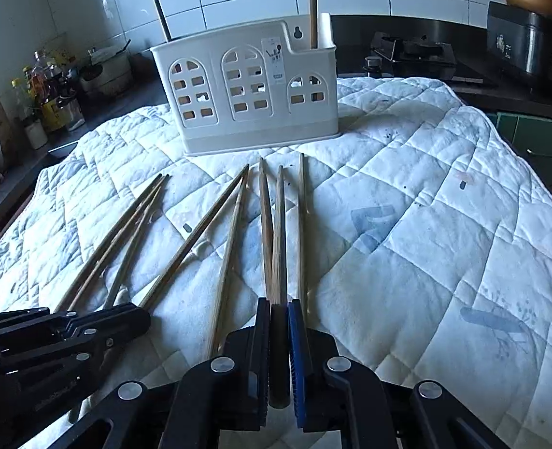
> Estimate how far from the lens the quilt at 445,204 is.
Approximately 226 millimetres
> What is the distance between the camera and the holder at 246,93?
Approximately 292 millimetres
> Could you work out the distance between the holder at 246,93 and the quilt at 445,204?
Approximately 223 millimetres
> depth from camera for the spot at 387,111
Approximately 373 millimetres
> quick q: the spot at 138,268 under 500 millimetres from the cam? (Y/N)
Y
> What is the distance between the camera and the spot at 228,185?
Approximately 287 millimetres
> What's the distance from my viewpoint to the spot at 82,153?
Approximately 457 millimetres
